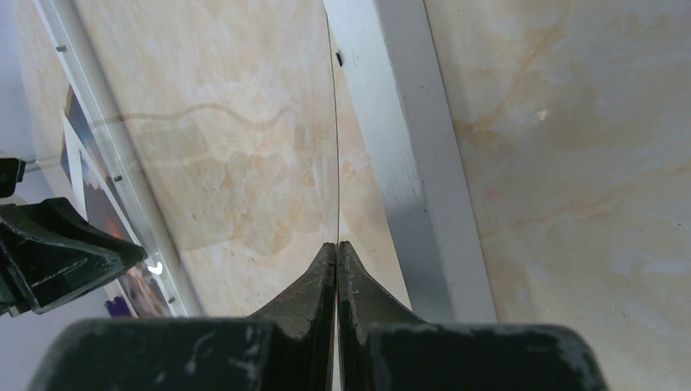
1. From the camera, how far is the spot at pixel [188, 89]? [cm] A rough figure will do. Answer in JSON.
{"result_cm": 24}
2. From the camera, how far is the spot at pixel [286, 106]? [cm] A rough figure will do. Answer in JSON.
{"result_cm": 18}
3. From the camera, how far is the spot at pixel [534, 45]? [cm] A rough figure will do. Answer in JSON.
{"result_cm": 10}
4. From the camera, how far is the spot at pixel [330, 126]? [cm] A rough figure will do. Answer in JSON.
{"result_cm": 16}
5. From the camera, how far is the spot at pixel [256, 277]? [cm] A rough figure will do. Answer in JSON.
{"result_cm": 26}
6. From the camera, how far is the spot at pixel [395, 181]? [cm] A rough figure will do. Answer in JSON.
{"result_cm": 12}
